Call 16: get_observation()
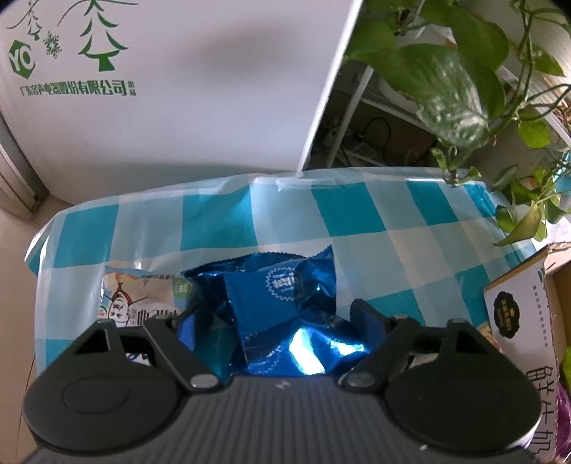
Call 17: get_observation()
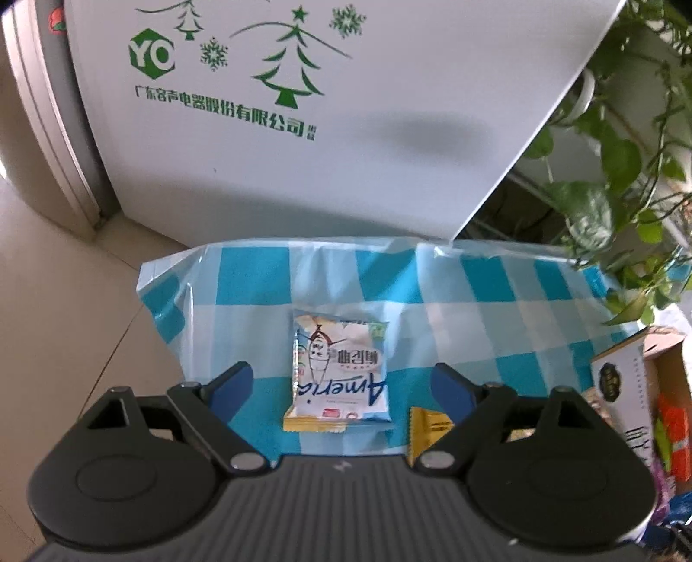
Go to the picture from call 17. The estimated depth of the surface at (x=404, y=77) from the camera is 184 millimeters.
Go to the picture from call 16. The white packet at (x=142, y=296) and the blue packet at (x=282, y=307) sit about 88 millimeters from each other.
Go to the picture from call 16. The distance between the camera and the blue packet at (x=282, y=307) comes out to 111 millimeters.
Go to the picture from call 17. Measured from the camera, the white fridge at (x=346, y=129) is 239 millimeters away.
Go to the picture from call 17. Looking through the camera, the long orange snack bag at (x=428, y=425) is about 204 millimeters away.
